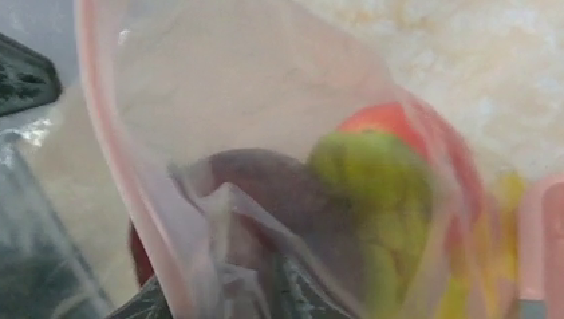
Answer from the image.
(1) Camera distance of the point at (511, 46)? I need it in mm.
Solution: 434 mm
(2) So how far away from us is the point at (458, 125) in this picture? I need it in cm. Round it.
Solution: 42 cm
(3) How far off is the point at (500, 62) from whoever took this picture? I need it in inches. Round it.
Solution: 17 in
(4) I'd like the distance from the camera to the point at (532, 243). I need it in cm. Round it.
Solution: 29 cm
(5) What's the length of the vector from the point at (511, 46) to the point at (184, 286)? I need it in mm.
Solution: 387 mm
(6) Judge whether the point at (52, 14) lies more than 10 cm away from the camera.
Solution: yes
